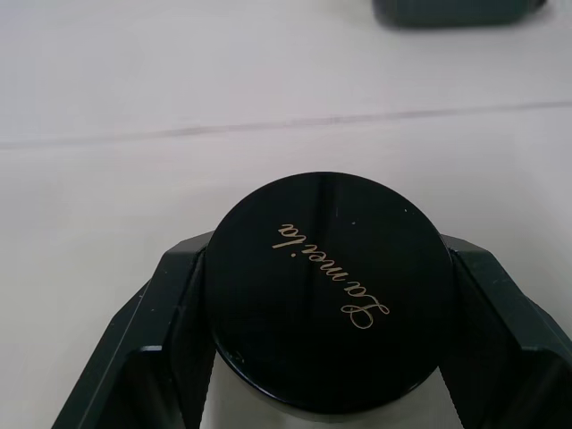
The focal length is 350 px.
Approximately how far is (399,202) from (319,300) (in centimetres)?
2.9

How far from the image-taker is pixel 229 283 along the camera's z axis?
69 mm

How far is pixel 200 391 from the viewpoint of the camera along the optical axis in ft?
0.23

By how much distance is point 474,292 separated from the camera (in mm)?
65

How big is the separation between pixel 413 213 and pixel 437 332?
0.03 metres

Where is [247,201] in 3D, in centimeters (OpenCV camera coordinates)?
(-0.9, -0.2, 7.9)

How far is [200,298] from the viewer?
70 millimetres

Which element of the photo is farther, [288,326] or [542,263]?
[542,263]

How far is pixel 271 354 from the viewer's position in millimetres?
63

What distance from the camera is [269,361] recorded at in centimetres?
6.2

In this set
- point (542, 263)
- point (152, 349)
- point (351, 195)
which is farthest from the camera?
point (542, 263)

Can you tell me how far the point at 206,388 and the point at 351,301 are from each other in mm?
37

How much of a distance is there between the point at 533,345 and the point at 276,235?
1.90 inches

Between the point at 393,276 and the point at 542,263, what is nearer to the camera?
the point at 393,276

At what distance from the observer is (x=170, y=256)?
7.4 centimetres

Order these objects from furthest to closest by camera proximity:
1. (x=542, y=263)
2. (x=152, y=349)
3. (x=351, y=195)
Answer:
(x=542, y=263) → (x=351, y=195) → (x=152, y=349)

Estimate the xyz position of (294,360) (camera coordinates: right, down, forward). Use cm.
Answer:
(0.2, 2.6, 6.2)

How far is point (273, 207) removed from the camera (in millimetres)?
78

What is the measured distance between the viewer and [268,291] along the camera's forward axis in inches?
2.70

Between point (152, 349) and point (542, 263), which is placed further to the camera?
point (542, 263)

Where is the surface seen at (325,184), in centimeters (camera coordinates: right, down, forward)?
(0.9, -0.6, 8.1)
